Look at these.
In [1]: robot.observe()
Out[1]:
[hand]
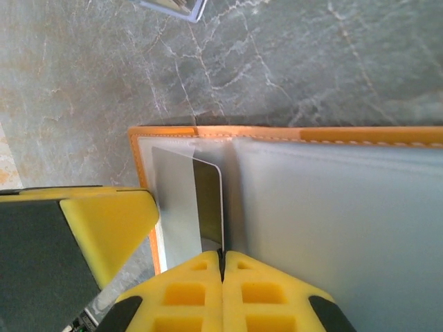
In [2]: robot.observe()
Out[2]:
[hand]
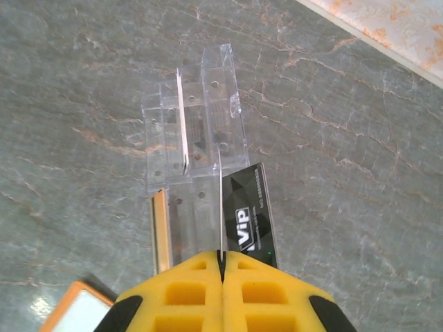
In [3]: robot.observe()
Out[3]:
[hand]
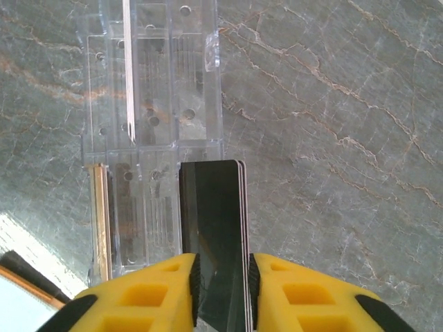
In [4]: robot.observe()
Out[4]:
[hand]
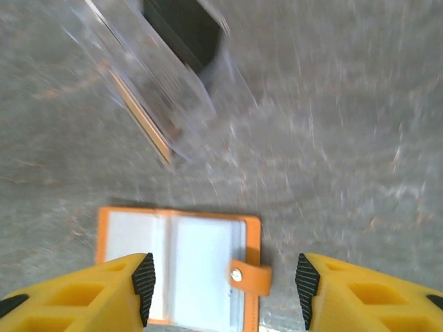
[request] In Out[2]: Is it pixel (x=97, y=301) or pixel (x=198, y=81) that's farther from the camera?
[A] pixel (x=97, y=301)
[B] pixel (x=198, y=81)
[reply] B
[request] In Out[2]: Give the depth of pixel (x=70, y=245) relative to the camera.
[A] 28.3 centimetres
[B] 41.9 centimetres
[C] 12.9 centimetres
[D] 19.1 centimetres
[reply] A
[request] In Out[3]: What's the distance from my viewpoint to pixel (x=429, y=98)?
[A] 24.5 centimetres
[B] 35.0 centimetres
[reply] A
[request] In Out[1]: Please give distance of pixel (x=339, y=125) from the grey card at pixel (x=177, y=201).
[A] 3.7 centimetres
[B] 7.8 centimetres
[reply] B
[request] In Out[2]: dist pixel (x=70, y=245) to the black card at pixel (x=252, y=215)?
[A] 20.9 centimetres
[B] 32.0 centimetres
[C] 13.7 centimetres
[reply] A
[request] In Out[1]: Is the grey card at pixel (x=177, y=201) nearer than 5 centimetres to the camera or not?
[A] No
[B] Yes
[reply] A
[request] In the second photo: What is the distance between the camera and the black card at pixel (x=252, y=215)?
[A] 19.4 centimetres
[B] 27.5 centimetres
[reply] A
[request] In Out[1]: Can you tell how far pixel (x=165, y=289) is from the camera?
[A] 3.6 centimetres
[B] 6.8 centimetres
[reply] B
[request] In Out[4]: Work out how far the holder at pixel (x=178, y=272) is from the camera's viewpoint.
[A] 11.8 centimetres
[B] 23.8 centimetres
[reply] B
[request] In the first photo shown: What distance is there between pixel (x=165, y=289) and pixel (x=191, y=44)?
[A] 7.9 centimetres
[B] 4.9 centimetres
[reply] A
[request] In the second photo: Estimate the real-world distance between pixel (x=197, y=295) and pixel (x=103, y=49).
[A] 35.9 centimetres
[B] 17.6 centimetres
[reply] A
